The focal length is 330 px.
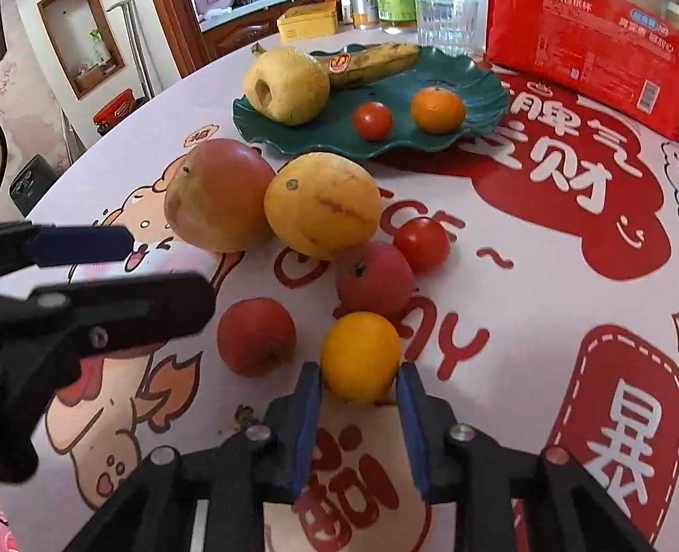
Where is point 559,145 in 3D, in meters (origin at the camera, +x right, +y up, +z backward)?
(0.182, 0.112, -0.207)

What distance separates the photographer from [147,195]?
0.789ft

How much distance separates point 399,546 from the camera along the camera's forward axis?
91 millimetres

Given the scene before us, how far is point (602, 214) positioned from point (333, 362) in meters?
0.20

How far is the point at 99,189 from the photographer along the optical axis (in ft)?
0.91

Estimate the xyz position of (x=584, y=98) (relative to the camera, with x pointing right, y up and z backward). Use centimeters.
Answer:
(29.1, 22.0, -25.9)

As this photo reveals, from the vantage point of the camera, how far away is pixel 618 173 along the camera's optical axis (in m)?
0.18

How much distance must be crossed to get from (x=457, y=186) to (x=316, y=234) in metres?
0.11

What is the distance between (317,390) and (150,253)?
0.17 meters

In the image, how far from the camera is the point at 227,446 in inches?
2.74

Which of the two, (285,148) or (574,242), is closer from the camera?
(574,242)

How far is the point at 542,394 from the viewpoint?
0.11 meters

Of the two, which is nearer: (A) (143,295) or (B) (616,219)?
(A) (143,295)

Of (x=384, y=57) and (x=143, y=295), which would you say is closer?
(x=143, y=295)

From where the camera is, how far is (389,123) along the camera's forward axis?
20.4 centimetres

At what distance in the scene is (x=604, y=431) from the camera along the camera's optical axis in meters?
0.10

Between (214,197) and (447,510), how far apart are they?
0.17 metres
